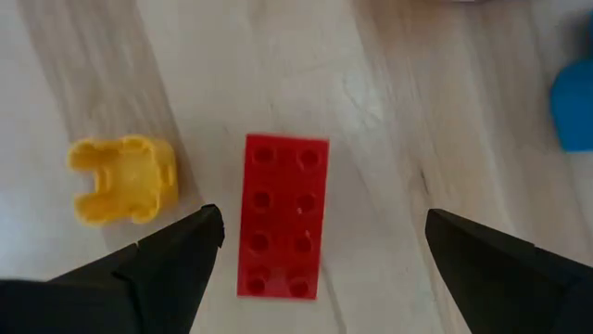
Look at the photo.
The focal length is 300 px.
* **additional distance the spot at pixel <29, 221> beyond the red brick near <282, 215> (centimetres):** 2.4
* **additional distance the spot at pixel <370, 301> beyond the spot at pixel <533, 267> (centimetres):** 7.9
* **the spot at pixel <345, 126> z distance from camera (centimetres):** 13.7
* **camera depth of the spot at pixel <379, 148> (centimetres):** 13.9
* **the spot at pixel <247, 45> depth (centimetres):** 13.3
* **depth of the spot at pixel <561, 16> (centimetres):** 13.7
* **real distance the red brick near <282, 215> to the spot at pixel <29, 221> (centimetres):** 11.8
